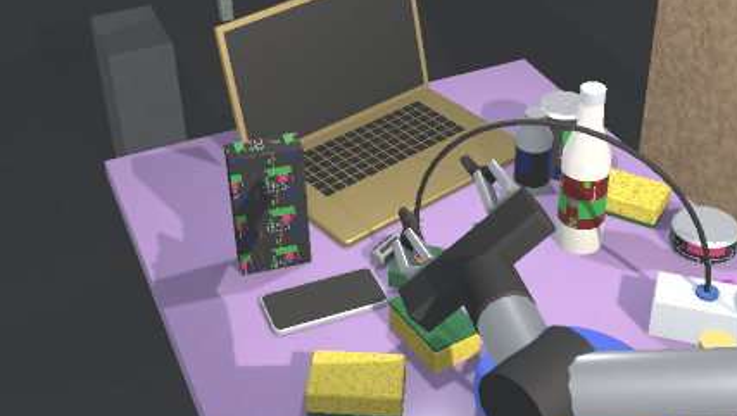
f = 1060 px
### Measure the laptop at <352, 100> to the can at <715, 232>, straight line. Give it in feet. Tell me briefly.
Roughly 1.9 ft in a straight line.

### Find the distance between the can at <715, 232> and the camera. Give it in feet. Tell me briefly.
About 4.5 ft.

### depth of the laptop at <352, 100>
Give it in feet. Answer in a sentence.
It's roughly 5.3 ft from the lens.

